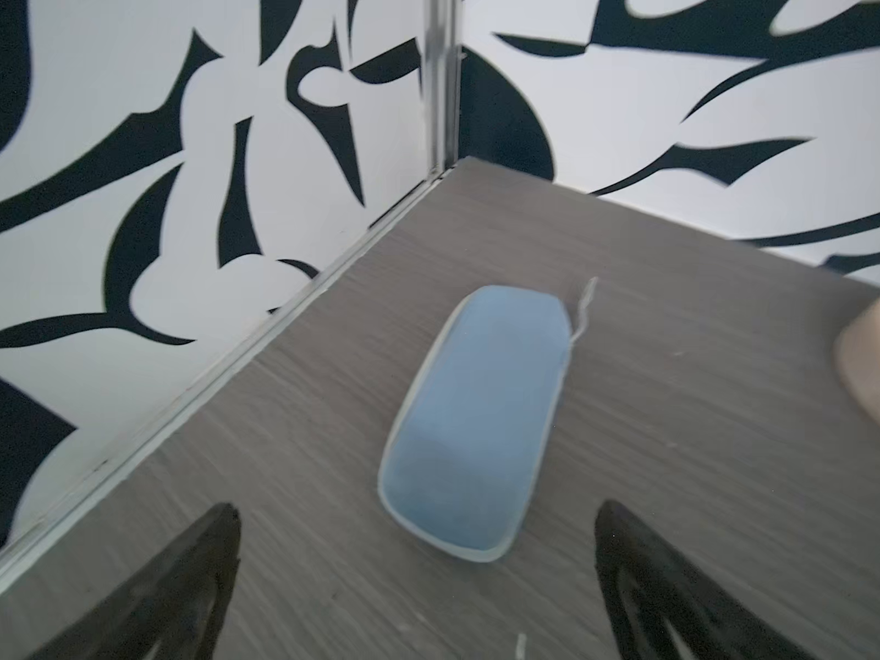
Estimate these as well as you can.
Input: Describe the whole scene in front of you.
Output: A rounded, light blue object with a pale rim and a thin strand at one end lies on a grey wood-grain surface. White panels with bold black abstract shapes stand behind it and meet at a corner. The dark tips of your gripper show at the bottom, and part of a blurry beige object is at the right edge.
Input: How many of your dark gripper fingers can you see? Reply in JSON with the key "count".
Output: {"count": 2}
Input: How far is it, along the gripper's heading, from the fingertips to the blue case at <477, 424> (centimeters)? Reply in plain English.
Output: The blue case at <477, 424> is 9.9 centimeters ahead.
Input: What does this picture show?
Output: It shows a light blue, rounded object lying on a grey wood-grain surface enclosed by black-and-white patterned panels, seen from between your gripper's fingers.
